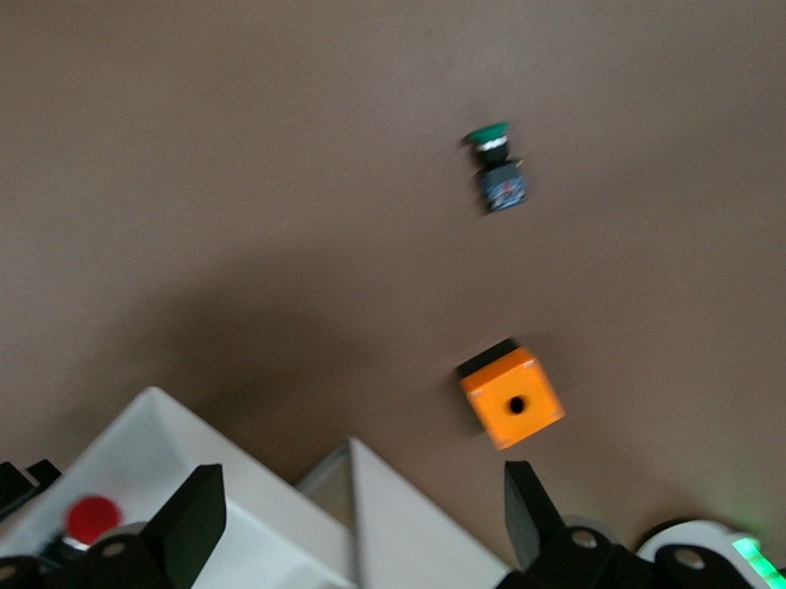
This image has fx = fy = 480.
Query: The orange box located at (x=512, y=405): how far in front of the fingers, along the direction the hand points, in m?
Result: 0.319 m
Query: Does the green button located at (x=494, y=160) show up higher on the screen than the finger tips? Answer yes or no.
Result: Yes
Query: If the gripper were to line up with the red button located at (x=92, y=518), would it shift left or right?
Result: Left
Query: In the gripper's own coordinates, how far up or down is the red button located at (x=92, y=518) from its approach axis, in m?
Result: 0.124 m down
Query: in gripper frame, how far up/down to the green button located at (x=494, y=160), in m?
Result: 0.156 m up
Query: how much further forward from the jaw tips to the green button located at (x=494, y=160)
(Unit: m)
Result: 0.312 m
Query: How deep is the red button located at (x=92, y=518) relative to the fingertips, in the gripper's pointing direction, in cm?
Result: 17.1 cm
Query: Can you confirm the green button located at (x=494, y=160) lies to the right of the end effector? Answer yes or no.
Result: Yes
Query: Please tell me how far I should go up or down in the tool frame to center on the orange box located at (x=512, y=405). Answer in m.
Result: 0.091 m down
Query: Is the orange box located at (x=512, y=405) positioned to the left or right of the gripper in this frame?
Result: Right
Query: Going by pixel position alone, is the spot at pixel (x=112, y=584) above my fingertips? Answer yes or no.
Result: No
